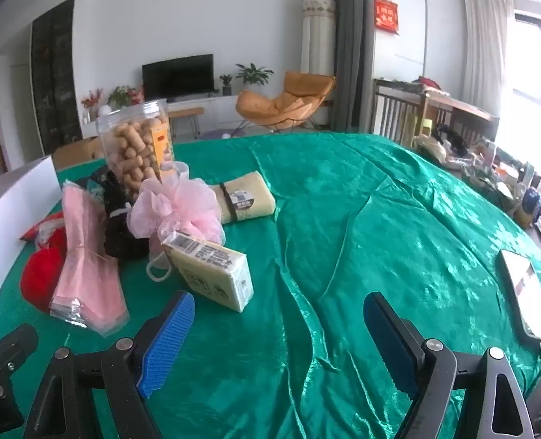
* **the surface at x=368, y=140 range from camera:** 24.6in
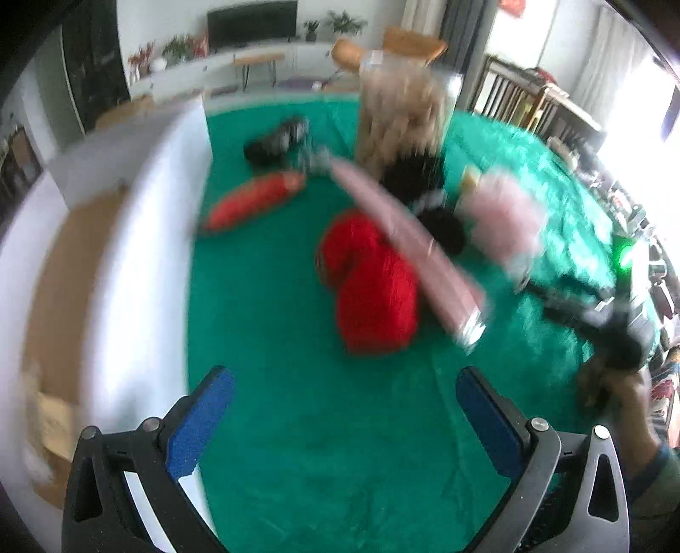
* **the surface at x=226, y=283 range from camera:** 9.0in
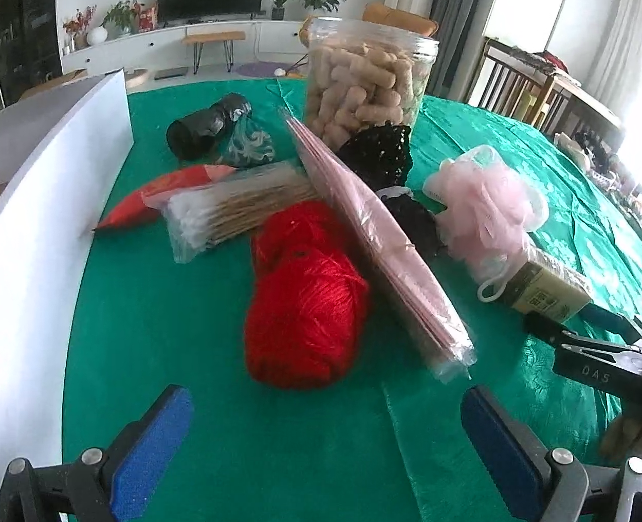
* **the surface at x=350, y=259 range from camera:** 7.1in
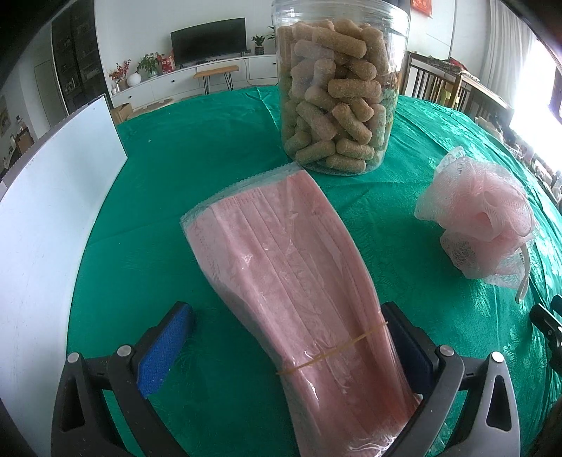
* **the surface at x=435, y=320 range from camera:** 4.1in
